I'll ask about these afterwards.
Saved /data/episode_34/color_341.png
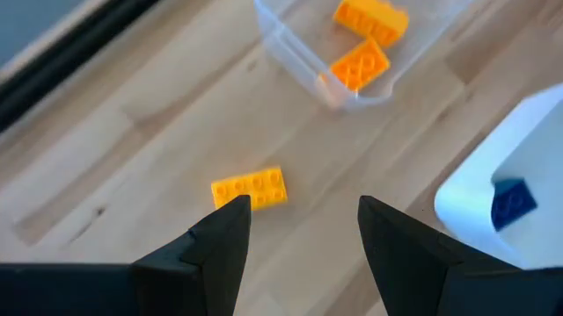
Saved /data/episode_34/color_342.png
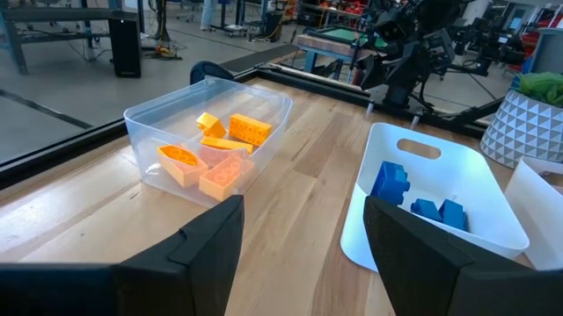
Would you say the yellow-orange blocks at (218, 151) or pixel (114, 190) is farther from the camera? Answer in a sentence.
That's pixel (114, 190).

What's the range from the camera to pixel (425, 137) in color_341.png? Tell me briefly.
Roughly 29.7 centimeters from the viewpoint.

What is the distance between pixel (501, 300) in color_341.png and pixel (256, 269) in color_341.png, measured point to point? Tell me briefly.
roughly 24.6 centimeters

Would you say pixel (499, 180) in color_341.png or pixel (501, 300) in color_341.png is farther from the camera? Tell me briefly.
Farther: pixel (499, 180) in color_341.png

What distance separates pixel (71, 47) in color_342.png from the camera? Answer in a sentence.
The camera is 340.8 centimeters from pixel (71, 47) in color_342.png.

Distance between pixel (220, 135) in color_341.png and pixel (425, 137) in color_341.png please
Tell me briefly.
Best guess: 21.0 centimeters.

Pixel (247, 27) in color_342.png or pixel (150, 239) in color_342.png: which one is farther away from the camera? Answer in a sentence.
The more distant is pixel (247, 27) in color_342.png.

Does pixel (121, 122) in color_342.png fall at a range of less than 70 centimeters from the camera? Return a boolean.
True

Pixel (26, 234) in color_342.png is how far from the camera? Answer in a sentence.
I'd say 24.2 centimeters.

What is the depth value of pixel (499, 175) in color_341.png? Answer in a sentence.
Pixel (499, 175) in color_341.png sits about 30.0 centimeters away.

